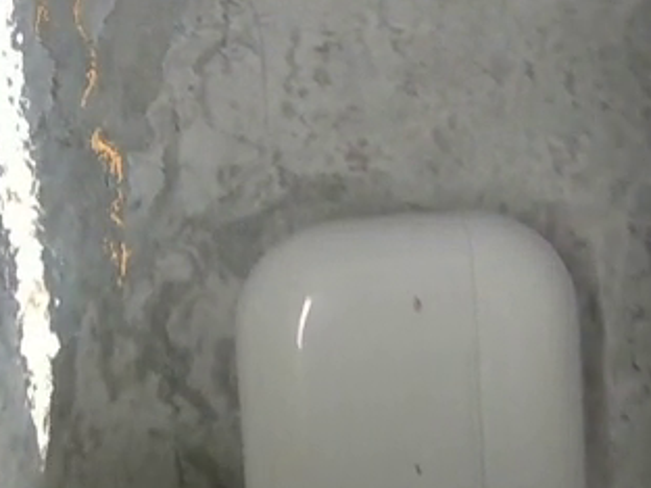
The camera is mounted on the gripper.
So how far away from us is the point at (55,338) in this picture in m? A rough figure will do. -> 0.12
So how far away from us is the closed white charging case at pixel (414,434) in this picture in m? A rough figure will do. -> 0.10
So how far away from us is the point at (82,5) in this picture in m? A rough figure will do. -> 0.12
So how far away from us is the point at (103,13) in this picture in m? A rough figure will do. -> 0.12
So how far away from us is the point at (99,46) in this picture in m? A rough figure will do. -> 0.12
So how far away from us is the point at (136,438) in this picture in m? A rough figure will do. -> 0.12
What's the z-distance of the point at (391,99) from the camera in m? A rough figure will do. -> 0.12
